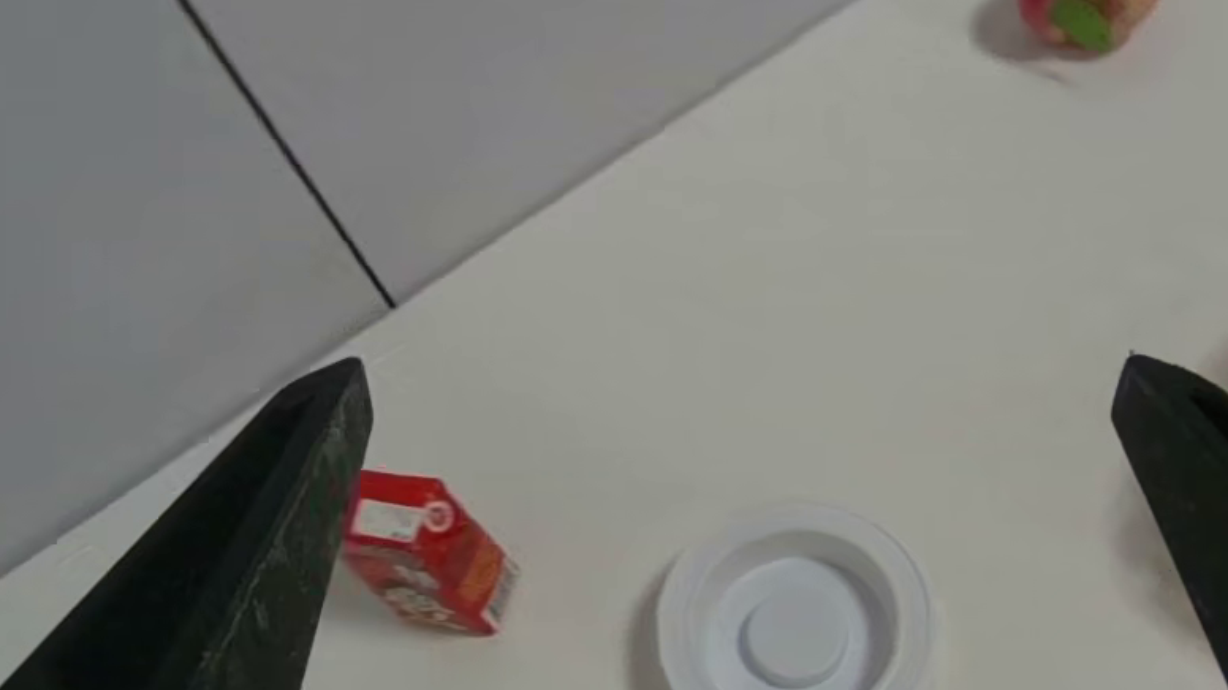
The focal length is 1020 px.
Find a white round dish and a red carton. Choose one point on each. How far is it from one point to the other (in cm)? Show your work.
White round dish: pixel (795, 600), depth ≈ 39.9 cm
Red carton: pixel (421, 553), depth ≈ 38.1 cm
Difference in the image plane ≈ 14.3 cm
Depth difference = 39.9 − 38.1 = 1.8 cm
Straight-line distance = √(difference in the image plane² + depth difference²) = √(14.3² + 1.8²) = 14.4 cm
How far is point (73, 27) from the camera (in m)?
0.393
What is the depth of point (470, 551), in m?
0.406
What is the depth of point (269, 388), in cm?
55.4
